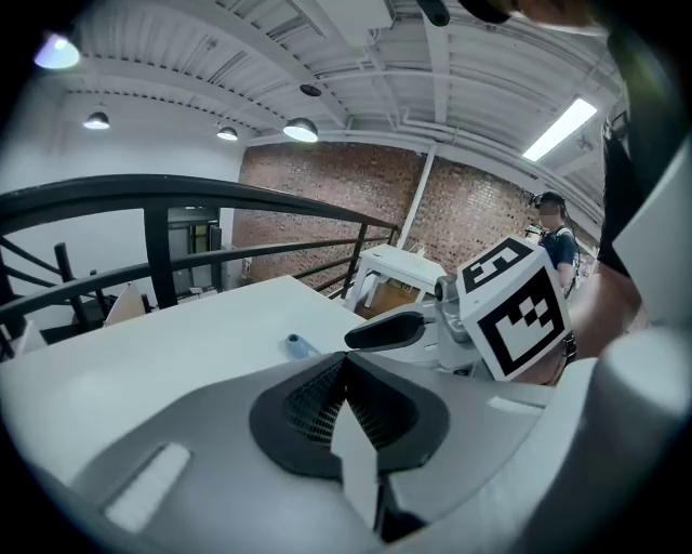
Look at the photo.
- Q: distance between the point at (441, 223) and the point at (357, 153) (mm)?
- 2153 mm.
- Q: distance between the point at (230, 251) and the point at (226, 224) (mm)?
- 6193 mm.
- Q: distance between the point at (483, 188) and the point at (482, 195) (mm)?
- 116 mm.
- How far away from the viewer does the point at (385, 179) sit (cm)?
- 275.7 cm.
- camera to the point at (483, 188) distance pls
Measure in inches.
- 79.7 in.
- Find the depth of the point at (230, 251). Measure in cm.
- 50.6 cm.
